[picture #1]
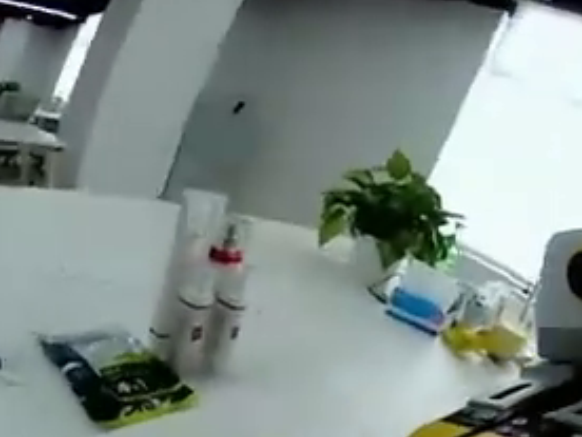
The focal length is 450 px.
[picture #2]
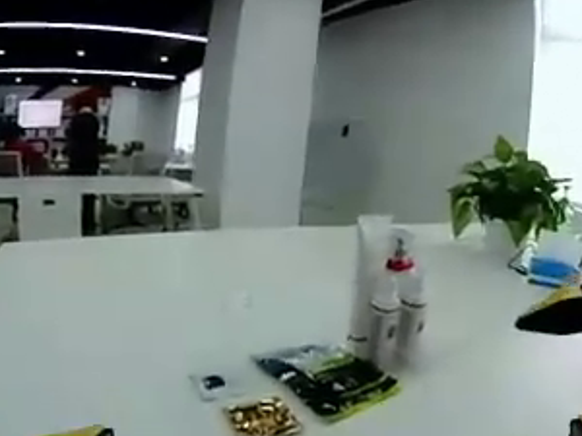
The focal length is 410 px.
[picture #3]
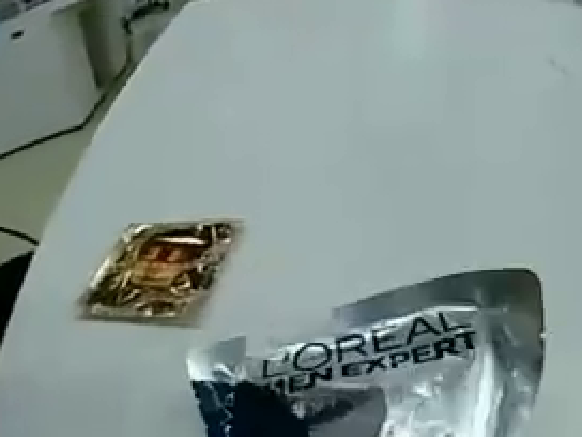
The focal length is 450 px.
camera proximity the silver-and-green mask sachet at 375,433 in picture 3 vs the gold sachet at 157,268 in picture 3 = silver-and-green mask sachet
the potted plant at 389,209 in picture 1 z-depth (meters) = 1.15
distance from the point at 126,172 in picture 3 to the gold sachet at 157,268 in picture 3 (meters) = 0.11
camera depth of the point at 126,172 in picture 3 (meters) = 0.29
